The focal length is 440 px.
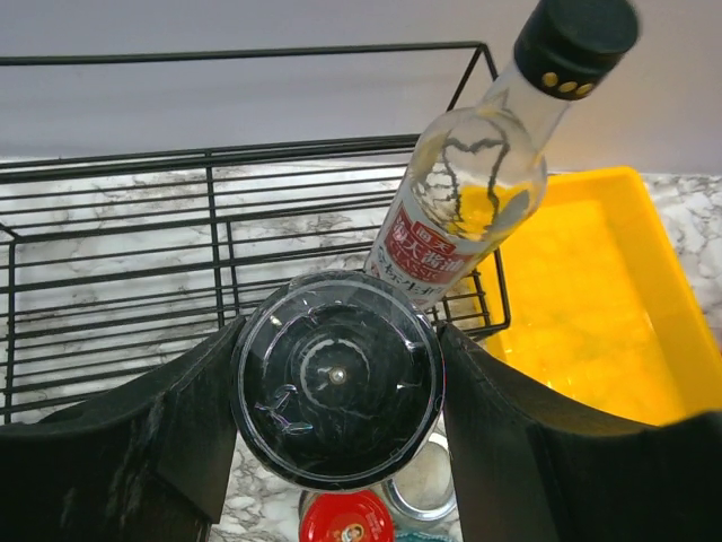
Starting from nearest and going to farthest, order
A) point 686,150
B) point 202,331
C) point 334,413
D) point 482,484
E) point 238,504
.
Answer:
1. point 482,484
2. point 238,504
3. point 334,413
4. point 202,331
5. point 686,150

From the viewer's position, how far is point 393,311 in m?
0.13

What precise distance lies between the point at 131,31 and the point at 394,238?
289mm

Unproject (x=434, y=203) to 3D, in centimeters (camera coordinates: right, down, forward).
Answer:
(3.3, -3.4, 20.5)

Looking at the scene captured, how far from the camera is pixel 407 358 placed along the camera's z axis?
0.430ft

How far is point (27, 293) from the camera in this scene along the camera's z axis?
1.472 feet

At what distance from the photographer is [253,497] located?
0.323ft

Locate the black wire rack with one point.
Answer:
[135, 271]

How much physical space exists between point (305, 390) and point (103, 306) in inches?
16.33

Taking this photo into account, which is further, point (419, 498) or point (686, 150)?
point (686, 150)

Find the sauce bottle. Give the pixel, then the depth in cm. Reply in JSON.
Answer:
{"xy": [474, 192], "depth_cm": 19.5}

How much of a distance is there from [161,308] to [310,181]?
22.3 centimetres

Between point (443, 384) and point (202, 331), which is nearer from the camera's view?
point (443, 384)

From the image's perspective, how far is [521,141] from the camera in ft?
0.59

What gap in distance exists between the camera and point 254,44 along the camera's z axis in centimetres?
38.0

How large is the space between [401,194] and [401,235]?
23 mm

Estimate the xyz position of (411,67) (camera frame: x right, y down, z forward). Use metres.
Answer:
(0.045, -0.199, 0.418)

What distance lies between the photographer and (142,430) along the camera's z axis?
0.06 m

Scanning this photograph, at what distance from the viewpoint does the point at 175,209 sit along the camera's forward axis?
499 mm

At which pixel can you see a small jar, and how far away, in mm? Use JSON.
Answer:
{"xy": [336, 379], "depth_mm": 129}
